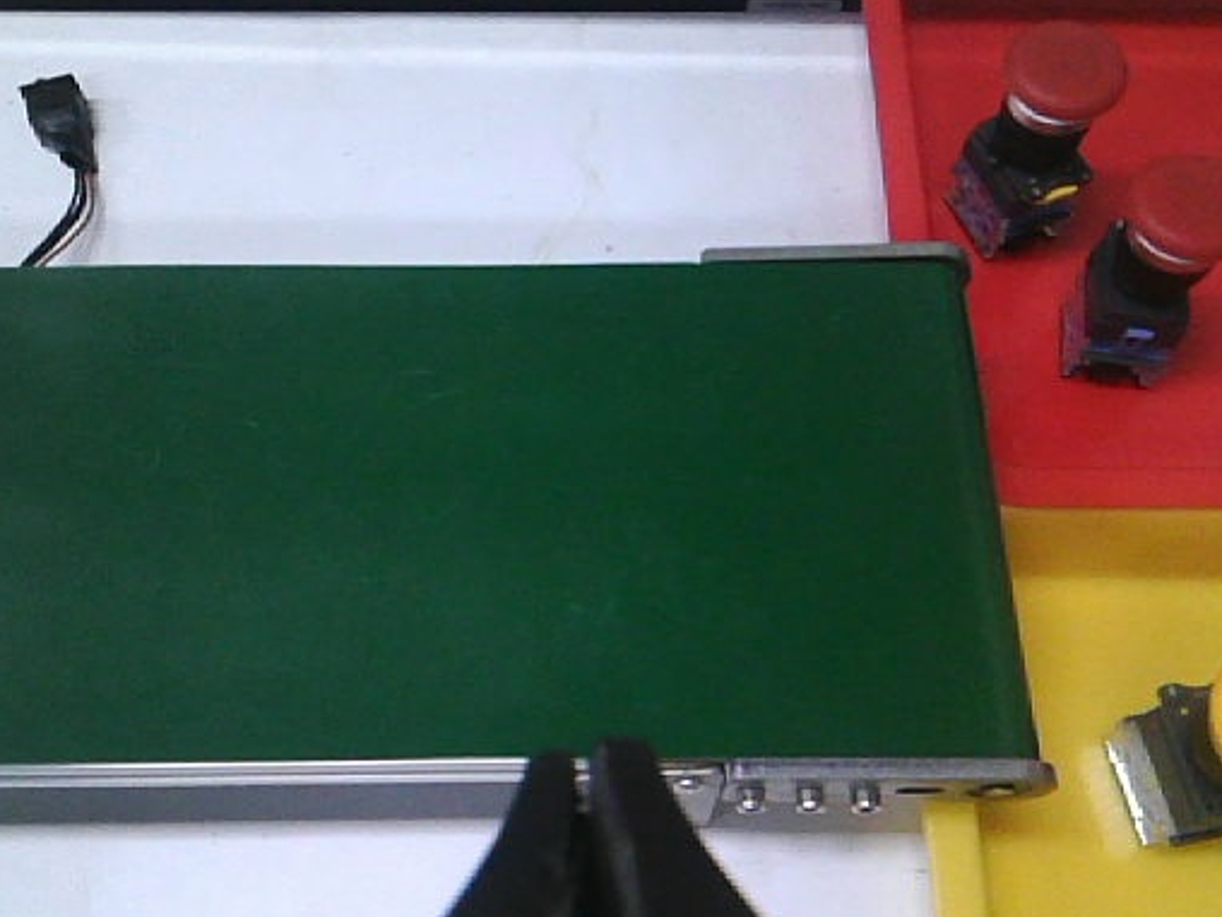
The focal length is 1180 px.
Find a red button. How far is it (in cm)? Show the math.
Pixel: (1066, 73)
Endpoints: (1006, 72), (1126, 72)
Span in the image = 1126 - 1006 = 120 px
Real span ≈ 3.6 cm
Depth = focal length * real span / span in the image = 1180 * 3.6 / 120 = 35.4 cm
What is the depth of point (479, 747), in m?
0.293
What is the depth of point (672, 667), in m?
0.301
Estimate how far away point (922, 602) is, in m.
0.307
